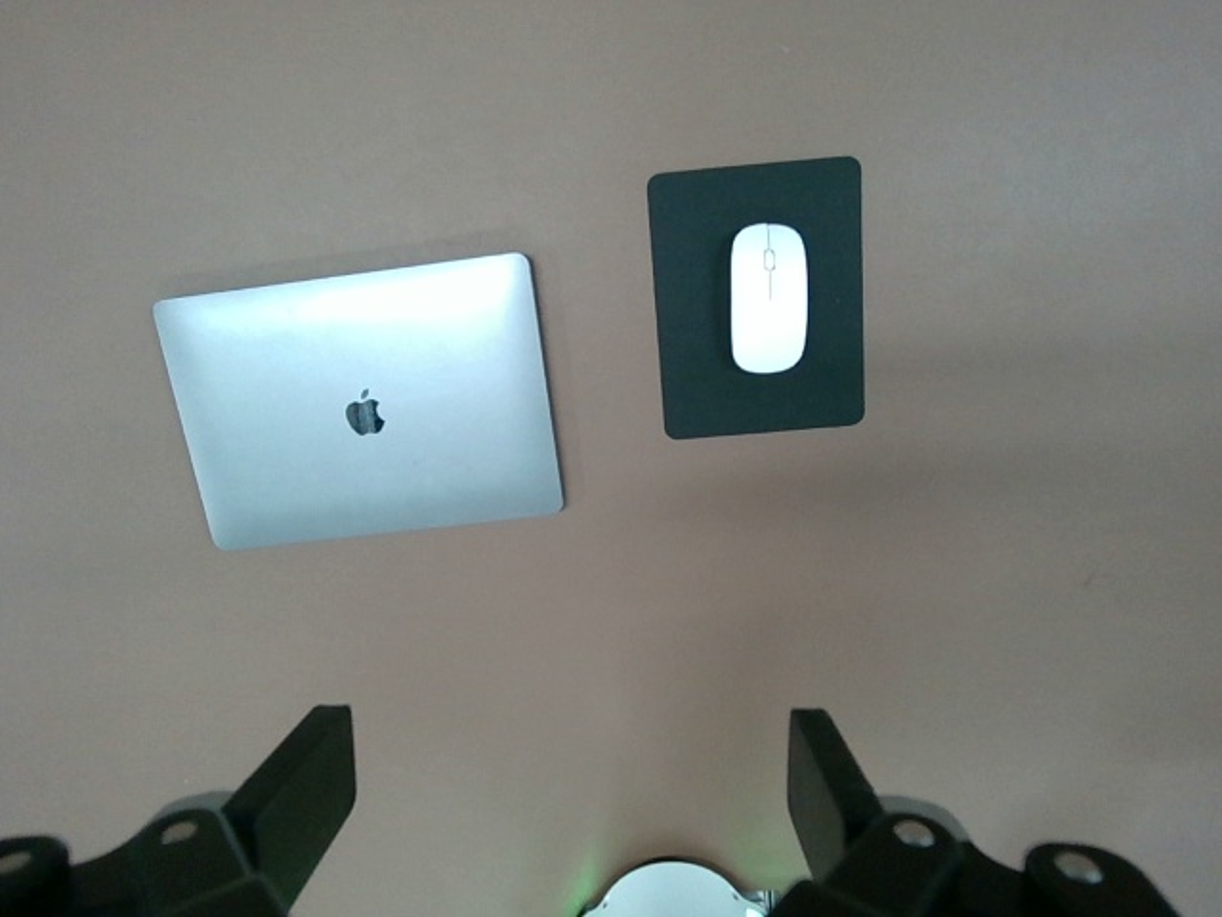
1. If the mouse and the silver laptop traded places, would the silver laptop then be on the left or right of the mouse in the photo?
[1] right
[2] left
1
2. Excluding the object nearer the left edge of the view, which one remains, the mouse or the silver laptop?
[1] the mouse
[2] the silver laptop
1
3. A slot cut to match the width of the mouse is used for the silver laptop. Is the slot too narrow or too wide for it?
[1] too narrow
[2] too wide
1
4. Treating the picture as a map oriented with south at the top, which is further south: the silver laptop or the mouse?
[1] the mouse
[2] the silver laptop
1
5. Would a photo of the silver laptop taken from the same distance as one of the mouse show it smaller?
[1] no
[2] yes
1
